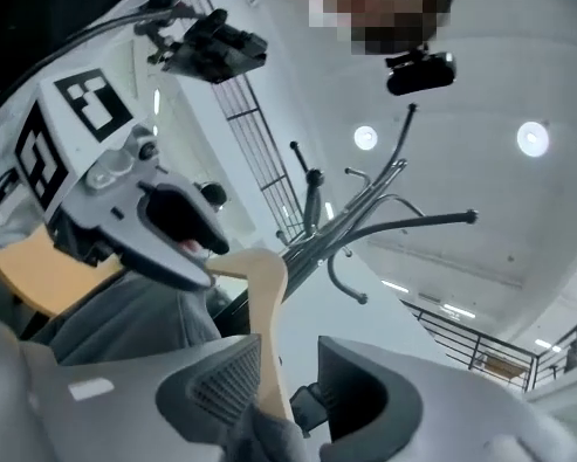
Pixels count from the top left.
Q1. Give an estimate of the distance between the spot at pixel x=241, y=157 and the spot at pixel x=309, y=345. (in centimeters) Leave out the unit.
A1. 366.0

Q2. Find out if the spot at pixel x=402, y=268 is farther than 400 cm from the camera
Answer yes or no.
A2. yes

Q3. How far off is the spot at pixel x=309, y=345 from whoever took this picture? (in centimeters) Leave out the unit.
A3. 189.6

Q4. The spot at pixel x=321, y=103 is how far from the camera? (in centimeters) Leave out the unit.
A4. 394.7

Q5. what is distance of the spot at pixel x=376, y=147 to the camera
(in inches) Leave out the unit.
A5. 151.8

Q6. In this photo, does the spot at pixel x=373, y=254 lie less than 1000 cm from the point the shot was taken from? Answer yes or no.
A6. yes

